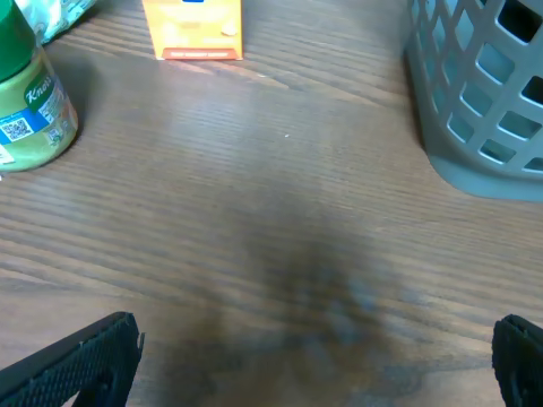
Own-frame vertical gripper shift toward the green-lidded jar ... Up
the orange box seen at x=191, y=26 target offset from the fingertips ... Left by 91mm / up by 71mm / forward by 229mm
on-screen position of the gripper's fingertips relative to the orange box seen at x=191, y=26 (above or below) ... Below
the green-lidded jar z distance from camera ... 180mm
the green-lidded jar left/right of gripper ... Left
